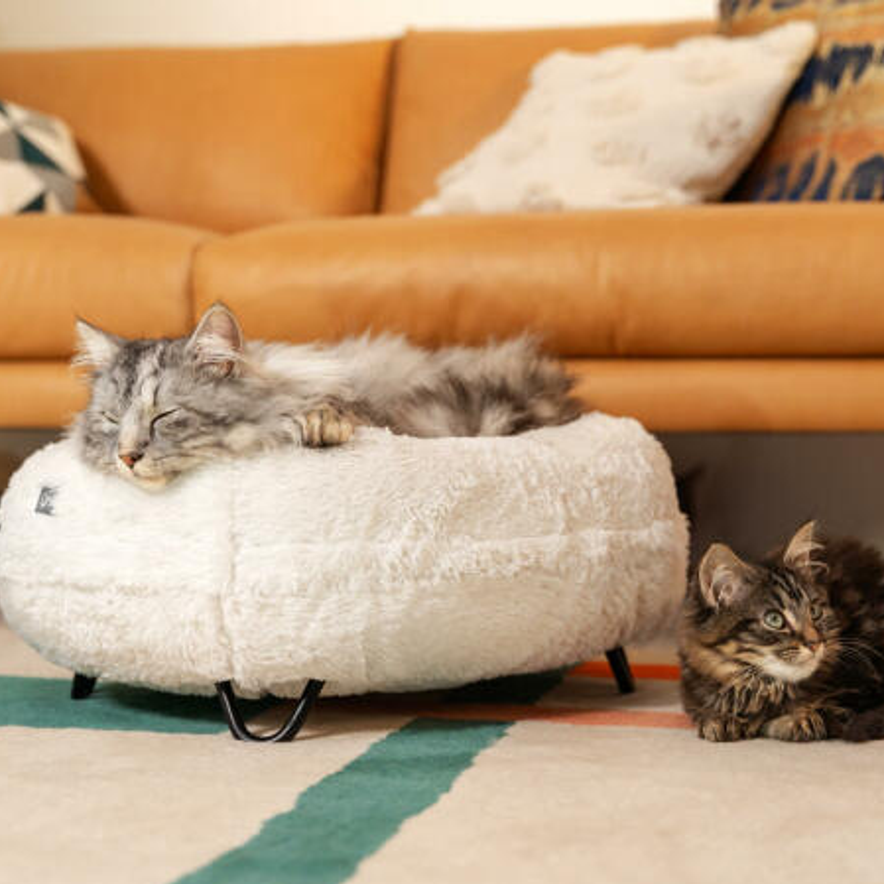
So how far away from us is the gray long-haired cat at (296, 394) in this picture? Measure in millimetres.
1427 millimetres.

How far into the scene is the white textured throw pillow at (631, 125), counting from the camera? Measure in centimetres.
205.0 centimetres.

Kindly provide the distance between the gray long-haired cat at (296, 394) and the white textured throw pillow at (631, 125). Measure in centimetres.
77.4 centimetres.

